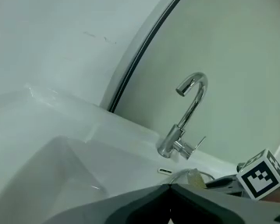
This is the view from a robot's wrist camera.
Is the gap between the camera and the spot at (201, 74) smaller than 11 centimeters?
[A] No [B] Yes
[A]
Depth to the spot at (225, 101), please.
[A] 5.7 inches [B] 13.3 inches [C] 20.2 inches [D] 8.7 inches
[C]
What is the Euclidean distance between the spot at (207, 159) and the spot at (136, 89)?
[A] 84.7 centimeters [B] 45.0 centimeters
[B]
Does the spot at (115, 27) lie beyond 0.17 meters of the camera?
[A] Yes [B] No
[A]
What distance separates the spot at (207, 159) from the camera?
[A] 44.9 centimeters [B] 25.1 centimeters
[A]
